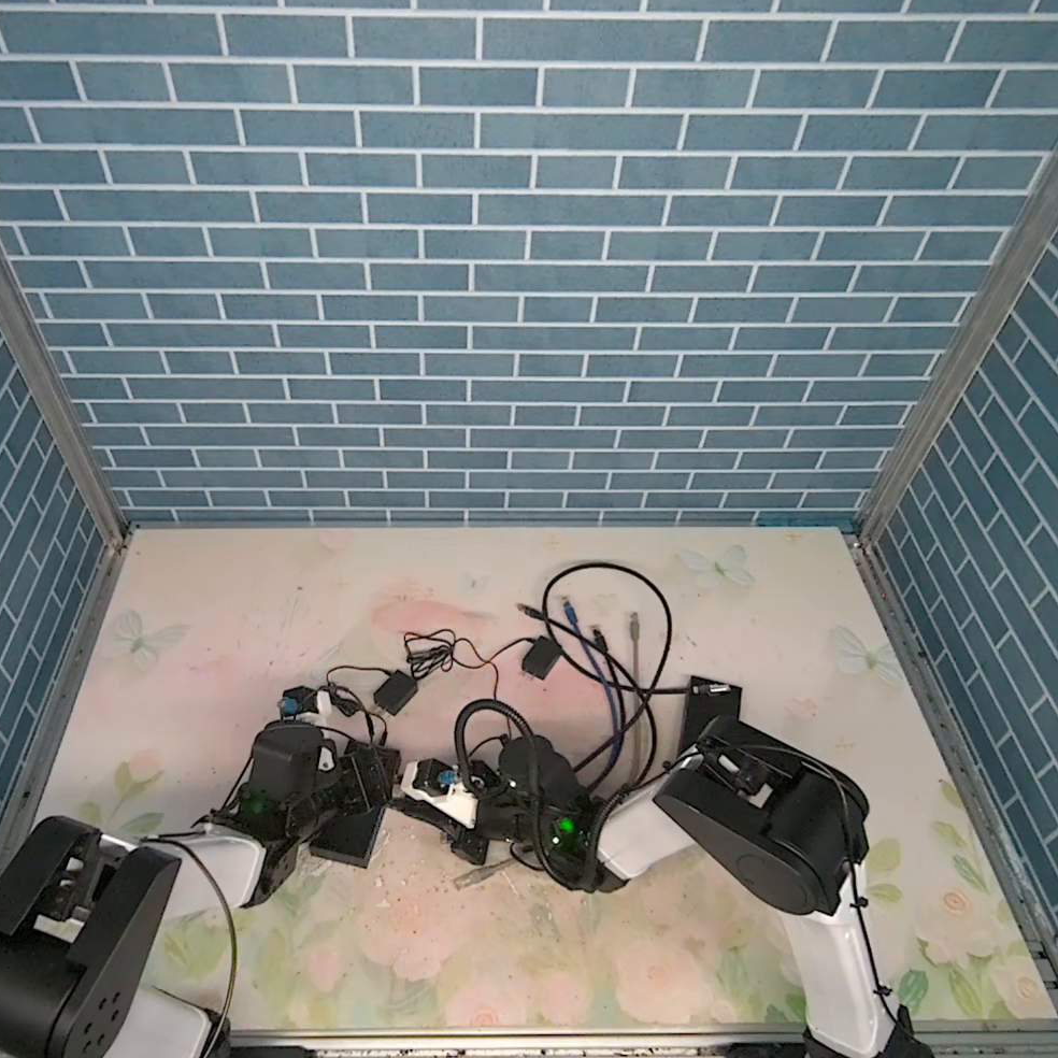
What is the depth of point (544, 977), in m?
0.823
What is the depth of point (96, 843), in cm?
51.4
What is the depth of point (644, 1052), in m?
0.788
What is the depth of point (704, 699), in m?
1.010
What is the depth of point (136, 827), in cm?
92.8
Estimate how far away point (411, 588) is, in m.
1.167
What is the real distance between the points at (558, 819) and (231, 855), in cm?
31.5
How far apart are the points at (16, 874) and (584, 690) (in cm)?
72.0
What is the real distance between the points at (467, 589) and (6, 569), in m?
0.602
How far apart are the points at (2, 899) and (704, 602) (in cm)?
94.7
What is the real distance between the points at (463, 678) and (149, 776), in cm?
41.1
